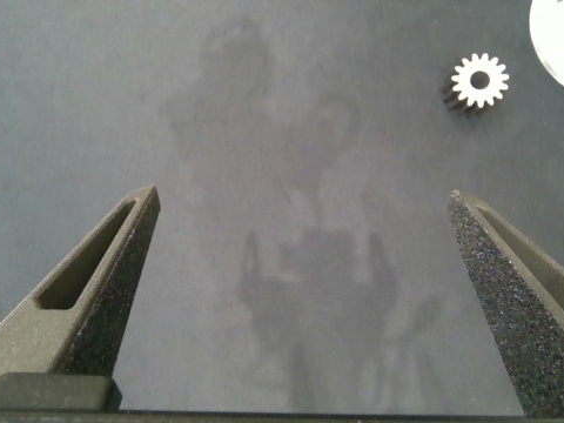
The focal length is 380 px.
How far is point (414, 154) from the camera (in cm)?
32.0
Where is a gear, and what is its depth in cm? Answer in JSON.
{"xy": [476, 87], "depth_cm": 30.2}
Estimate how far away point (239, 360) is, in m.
0.334
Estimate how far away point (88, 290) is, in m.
0.080
